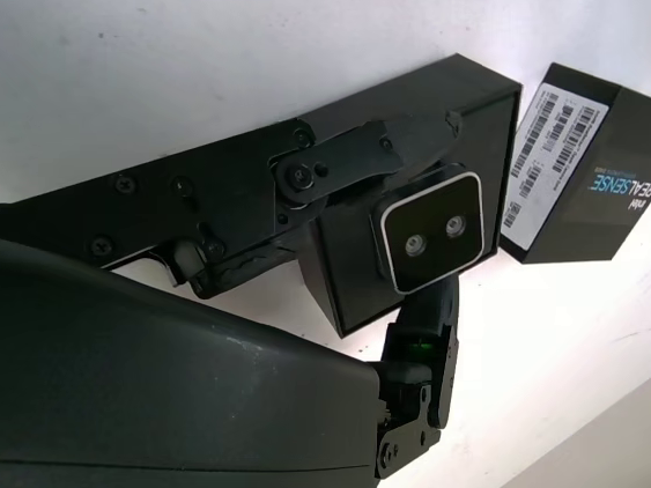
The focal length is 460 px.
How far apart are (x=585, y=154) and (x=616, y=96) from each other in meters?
0.026

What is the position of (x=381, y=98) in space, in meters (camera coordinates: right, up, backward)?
(0.020, 0.052, -0.164)

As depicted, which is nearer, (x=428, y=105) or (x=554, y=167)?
(x=428, y=105)

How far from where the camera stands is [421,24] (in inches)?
6.70

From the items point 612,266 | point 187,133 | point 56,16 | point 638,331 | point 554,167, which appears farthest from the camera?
point 638,331

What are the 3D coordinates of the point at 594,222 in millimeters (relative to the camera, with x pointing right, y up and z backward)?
(142, 11, -233)

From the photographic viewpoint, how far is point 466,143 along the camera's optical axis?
0.530ft

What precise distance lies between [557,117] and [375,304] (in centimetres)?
12.3

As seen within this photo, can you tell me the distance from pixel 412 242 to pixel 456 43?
87 millimetres

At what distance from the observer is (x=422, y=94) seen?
0.527 feet

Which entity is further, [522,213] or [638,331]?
[638,331]

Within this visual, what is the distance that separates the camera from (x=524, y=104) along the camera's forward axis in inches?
8.57

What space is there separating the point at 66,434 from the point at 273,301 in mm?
160

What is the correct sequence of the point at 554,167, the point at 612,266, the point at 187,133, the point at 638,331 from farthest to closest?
the point at 638,331
the point at 612,266
the point at 554,167
the point at 187,133

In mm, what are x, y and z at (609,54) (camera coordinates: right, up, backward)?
(146, 97, -227)

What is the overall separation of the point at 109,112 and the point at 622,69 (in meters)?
0.251

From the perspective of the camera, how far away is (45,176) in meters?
0.140

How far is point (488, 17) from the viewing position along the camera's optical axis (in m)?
0.182

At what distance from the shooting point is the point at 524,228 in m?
0.222

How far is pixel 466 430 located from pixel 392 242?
316 mm

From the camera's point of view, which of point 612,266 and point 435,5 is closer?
point 435,5

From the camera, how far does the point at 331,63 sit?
16.2 centimetres

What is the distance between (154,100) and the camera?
14.3 centimetres
